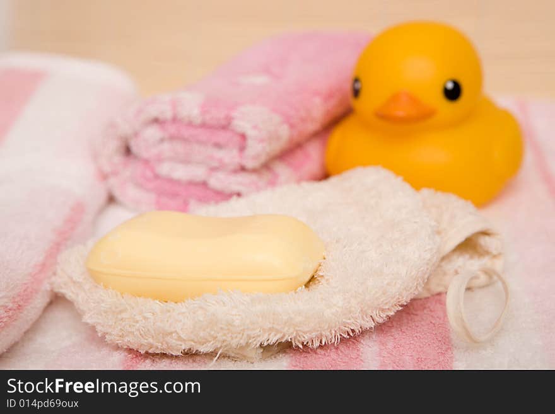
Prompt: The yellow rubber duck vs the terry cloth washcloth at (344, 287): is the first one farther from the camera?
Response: Yes

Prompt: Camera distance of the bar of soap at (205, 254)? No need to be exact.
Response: 0.37 meters

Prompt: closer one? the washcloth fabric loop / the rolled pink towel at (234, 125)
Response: The washcloth fabric loop

